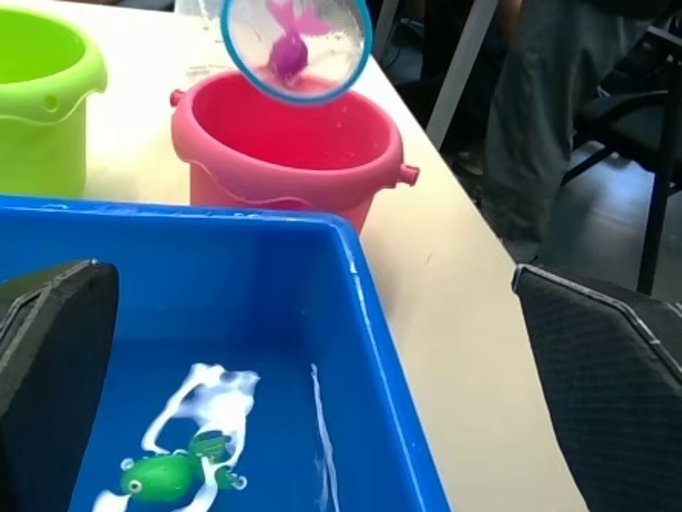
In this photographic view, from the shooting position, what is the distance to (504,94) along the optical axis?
4.070 feet

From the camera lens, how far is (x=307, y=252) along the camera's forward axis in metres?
0.243

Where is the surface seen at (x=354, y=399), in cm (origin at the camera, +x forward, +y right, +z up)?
(19.7, 0.4, -4.7)

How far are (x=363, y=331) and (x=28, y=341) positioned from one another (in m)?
0.143

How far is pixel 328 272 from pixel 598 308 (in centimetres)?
16.0

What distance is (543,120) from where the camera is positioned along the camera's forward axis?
121.1cm

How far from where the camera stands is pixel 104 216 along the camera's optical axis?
218 mm

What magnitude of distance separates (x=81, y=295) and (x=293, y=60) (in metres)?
0.238

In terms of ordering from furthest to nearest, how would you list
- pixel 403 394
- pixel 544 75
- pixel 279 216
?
pixel 544 75
pixel 279 216
pixel 403 394

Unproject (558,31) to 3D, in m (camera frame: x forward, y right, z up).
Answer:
(1.097, 0.388, 0.402)

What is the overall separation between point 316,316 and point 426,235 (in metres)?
0.171

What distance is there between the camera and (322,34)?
0.292m

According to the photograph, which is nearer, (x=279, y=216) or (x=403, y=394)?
(x=403, y=394)

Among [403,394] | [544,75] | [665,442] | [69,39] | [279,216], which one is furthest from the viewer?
[544,75]

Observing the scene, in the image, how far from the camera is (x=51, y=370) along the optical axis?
0.219 ft

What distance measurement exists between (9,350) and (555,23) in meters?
1.190

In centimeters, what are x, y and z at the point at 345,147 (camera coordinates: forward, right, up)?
(32.1, 0.2, 5.7)

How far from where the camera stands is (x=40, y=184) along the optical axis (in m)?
0.293

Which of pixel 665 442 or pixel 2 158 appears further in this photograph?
pixel 2 158

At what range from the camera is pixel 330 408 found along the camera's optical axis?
0.730 ft

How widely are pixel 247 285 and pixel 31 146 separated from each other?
12.9cm

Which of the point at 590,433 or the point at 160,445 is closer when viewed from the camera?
the point at 590,433

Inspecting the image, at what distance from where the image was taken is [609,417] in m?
0.077
